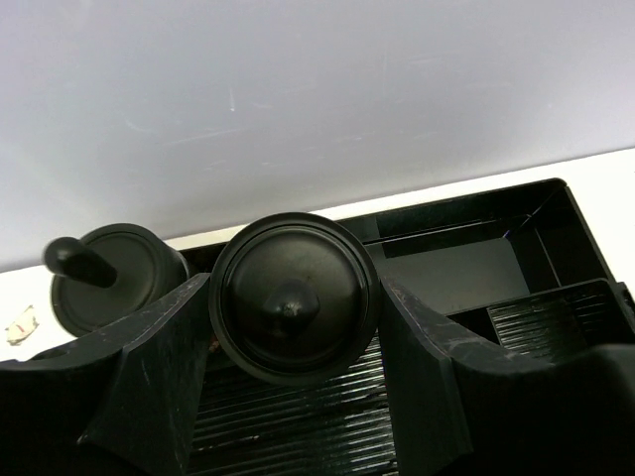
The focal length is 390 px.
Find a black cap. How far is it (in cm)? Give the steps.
Location: (294, 287)
Edges: (294, 213), (294, 383)
Apparent size = 383 − 213 = 170 px
Actual size ≈ 5.7 cm
Depth = focal length × actual size / apparent size = 390 × 5.7 / 170 = 13.1 cm
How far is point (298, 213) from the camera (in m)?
0.138
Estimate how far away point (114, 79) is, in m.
0.190
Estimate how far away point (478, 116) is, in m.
0.256
